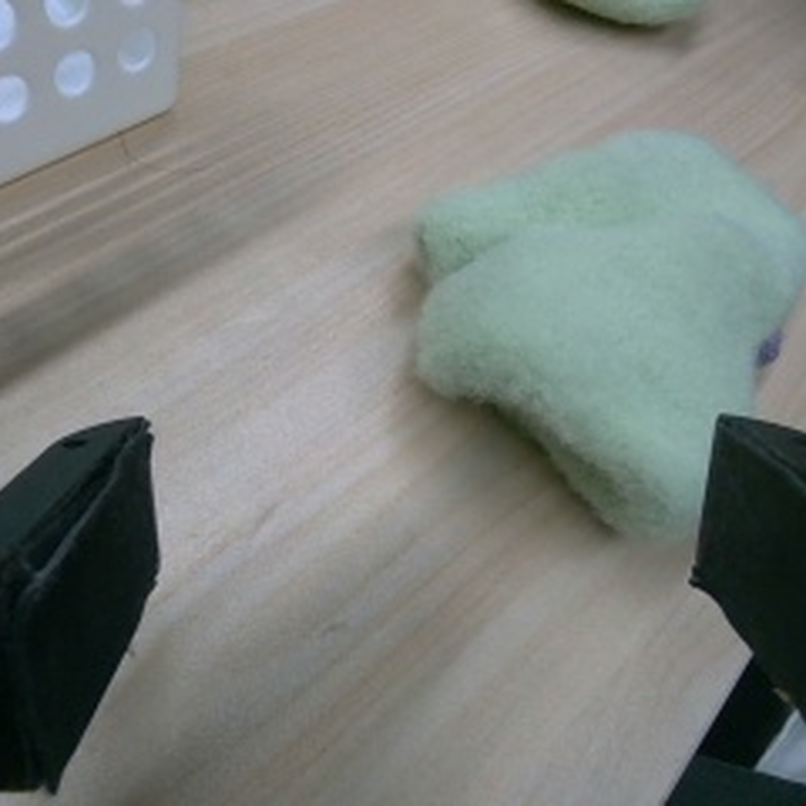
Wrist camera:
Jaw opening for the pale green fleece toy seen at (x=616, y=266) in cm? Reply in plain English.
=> My estimate is 7.6 cm.
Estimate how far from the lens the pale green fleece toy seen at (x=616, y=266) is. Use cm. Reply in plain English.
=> Close to 14.2 cm.
